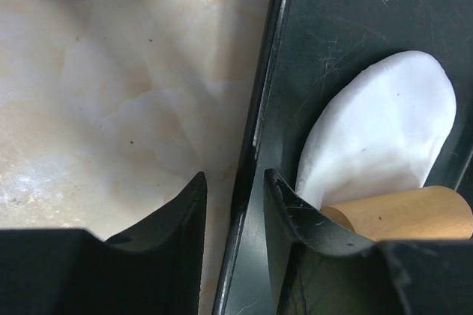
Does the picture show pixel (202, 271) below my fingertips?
yes

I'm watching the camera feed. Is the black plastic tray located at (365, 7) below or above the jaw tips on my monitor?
above

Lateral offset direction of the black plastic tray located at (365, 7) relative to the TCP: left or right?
right

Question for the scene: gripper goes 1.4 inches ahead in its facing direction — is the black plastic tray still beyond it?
yes

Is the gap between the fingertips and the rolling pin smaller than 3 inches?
no

